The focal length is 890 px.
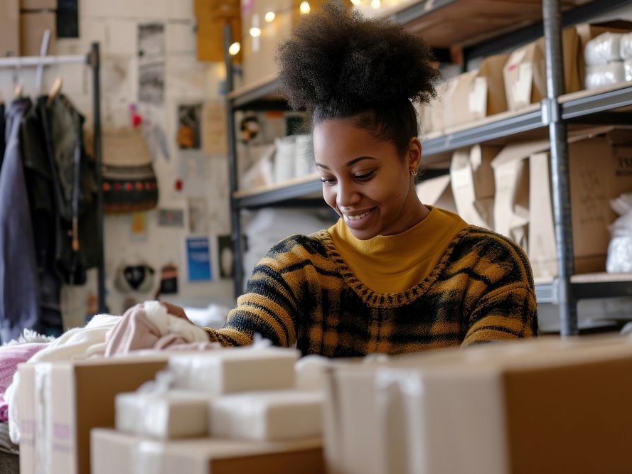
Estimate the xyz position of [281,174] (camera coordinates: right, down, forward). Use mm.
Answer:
(-143, -263, 3724)

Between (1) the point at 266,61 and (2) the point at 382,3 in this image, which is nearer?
(2) the point at 382,3

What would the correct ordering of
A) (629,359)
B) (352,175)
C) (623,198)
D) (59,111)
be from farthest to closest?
(59,111) → (623,198) → (352,175) → (629,359)

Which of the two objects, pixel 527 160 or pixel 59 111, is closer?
pixel 527 160

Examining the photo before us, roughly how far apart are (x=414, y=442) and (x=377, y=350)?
2.98 ft

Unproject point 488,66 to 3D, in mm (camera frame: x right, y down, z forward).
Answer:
(511, -507, 2637)

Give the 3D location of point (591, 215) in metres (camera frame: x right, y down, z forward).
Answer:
(0.74, -0.06, 2.39)

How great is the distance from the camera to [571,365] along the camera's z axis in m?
0.59

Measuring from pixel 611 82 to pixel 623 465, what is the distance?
1793 mm

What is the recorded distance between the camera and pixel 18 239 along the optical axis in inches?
137

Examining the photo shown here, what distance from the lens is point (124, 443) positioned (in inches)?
27.3

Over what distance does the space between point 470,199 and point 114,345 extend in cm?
185

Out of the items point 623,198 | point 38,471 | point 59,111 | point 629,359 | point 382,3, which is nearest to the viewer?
point 629,359

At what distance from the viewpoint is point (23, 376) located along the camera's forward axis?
904mm

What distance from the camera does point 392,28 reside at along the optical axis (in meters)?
1.60

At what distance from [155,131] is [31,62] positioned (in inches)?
26.0

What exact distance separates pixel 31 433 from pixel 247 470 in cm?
35

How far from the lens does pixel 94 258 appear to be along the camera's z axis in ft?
12.7

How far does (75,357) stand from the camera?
3.44 feet

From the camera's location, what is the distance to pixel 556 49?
7.57 feet

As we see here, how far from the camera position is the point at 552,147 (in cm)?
232

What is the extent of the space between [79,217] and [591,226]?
2.30 metres
